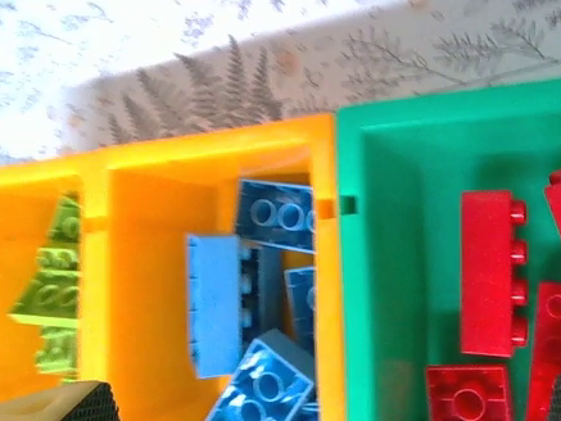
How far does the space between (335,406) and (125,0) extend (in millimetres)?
304

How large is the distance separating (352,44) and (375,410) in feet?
0.598

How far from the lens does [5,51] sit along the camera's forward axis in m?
0.417

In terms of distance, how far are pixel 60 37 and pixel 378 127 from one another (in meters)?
0.306

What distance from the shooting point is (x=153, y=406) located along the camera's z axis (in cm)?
25.2

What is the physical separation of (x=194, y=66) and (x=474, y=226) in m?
0.203

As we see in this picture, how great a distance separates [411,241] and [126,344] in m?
0.140

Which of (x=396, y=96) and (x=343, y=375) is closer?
(x=343, y=375)

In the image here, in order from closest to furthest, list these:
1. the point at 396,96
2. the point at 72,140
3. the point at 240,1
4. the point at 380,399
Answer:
the point at 380,399 < the point at 396,96 < the point at 240,1 < the point at 72,140

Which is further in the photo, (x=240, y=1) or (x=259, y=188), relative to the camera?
(x=240, y=1)

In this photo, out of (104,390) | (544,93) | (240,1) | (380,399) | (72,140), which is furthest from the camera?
(72,140)

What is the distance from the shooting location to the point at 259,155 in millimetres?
208

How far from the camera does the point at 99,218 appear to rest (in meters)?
0.236

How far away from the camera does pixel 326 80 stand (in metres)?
0.268

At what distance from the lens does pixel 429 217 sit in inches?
9.11

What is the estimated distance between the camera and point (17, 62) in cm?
40.8

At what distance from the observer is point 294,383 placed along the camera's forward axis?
217mm

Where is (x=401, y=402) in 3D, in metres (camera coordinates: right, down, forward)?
(0.046, 0.073, 0.188)

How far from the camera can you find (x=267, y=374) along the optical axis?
0.717ft

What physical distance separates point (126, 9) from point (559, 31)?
27.3cm

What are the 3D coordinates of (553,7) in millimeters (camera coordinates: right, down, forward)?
(122, -91, 212)

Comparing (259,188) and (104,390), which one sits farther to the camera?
(259,188)

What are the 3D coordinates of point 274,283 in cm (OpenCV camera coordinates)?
(-0.3, 3.7, 25.5)
